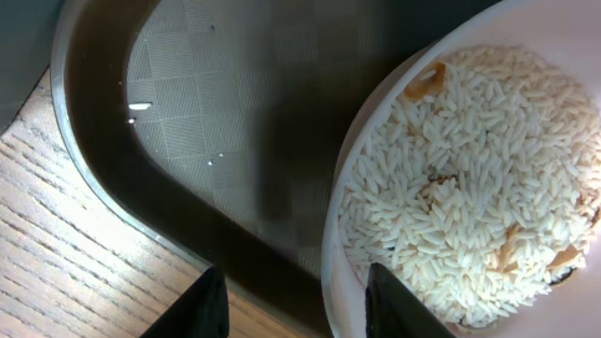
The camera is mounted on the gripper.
> Let me know the depth of the surface at 357,81. Measure in mm. Roughly is fine.
about 125 millimeters
> Range to the small white bowl seen at 591,303 (mm)? Roughly is fine.
about 129 millimeters
> Camera-to-surface at 56,137 range (mm)? Roughly is fine.
about 123 millimeters
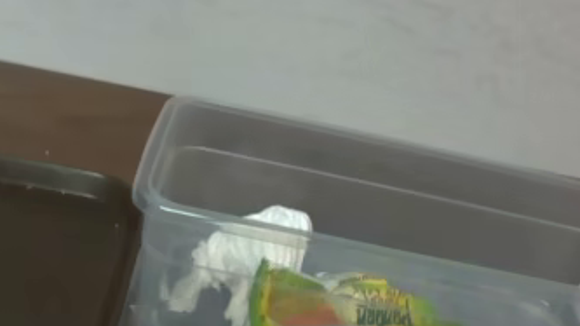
> Let me know the depth of the surface at 35,302. Measure in mm. Roughly is fine.
about 305 millimeters
> Range to the wrapper seen at 349,309 (mm)? Roughly is fine.
about 278 millimeters
> Camera-to-surface at 565,91 range (mm)? Roughly is fine.
about 632 millimeters
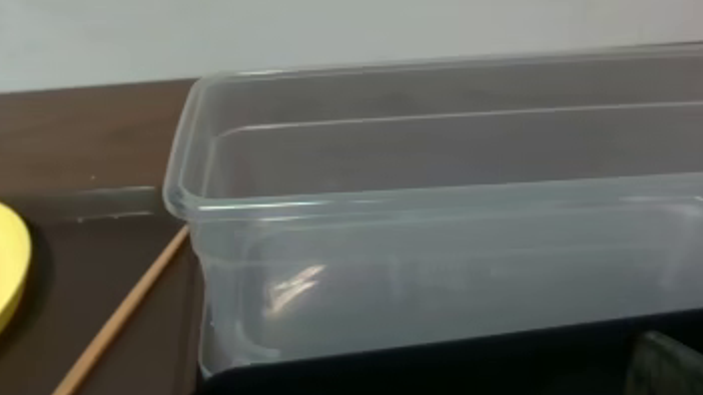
> Let me know the depth of the surface at 177,223. Measure in mm. Roughly is fine.
about 402 millimeters
> Range to the black tray seen at 459,389 (mm)? Roughly is fine.
about 279 millimeters
> Camera-to-surface at 581,281 range (mm)? Roughly is fine.
about 296 millimeters
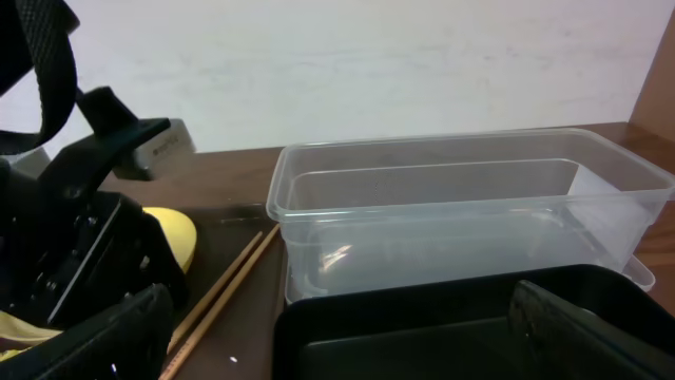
> Let me know the depth of the surface at 489,342. Measure in mm. Roughly is fine.
about 259 millimeters
> Range to the black tray seen at 423,327 (mm)? Roughly is fine.
about 273 millimeters
> Camera-to-surface at 518,277 range (mm)? Roughly is fine.
about 267 millimeters
